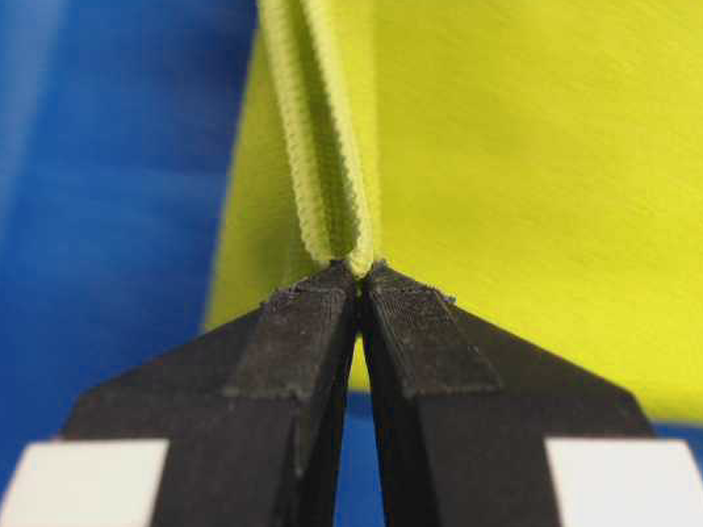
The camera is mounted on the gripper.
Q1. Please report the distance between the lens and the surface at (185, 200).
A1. It's about 0.24 m away.

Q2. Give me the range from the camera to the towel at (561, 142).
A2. It's about 0.23 m away.

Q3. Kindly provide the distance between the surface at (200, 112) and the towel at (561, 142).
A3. Looks like 0.11 m.

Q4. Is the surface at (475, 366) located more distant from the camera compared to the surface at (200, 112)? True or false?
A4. false

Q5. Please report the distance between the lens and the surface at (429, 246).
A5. The surface at (429, 246) sits about 0.22 m away.

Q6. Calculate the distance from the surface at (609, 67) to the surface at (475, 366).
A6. They're about 0.17 m apart.

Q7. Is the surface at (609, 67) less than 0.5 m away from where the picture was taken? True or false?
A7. true

